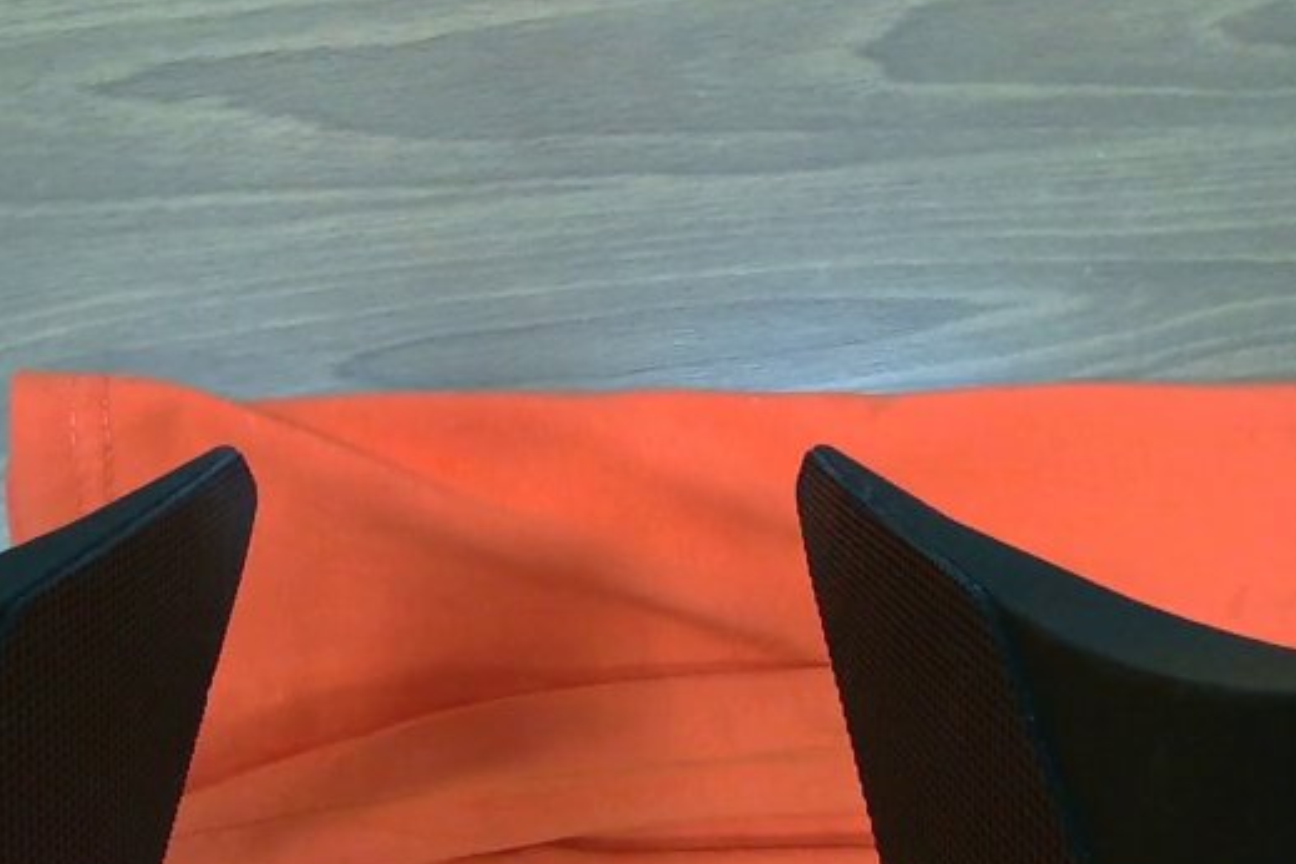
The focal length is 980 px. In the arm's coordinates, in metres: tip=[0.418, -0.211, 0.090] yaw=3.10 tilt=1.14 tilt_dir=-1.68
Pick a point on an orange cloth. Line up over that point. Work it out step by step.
Orange cloth: at (523, 697)
Going straight down, the gripper lands at: (492, 512)
Error right in the image ≈ 0.007 m
Error up in the image ≈ -0.039 m
Image right, in the arm's axes = (cos(yaw), sin(yaw)) = (cos(3.10), sin(3.10)) = (-0.999, 0.042)
Image up, in the arm's axes = (-sin(yaw), cos(yaw)) = (-0.042, -0.999)
Move = error right · image right + error up · image up = 0.007 · (-0.999, 0.042) + (-0.039) · (-0.042, -0.999) = (-0.005, 0.039) m
Goal = tip + move = (0.418, -0.211) + (-0.005, 0.039) = (0.413, -0.172) m
Length of the move = √((-0.005)² + 0.039²) = 0.039 m
Lined up before moving (within 0.02 m)? 0.039 ≥ 0.02, so no
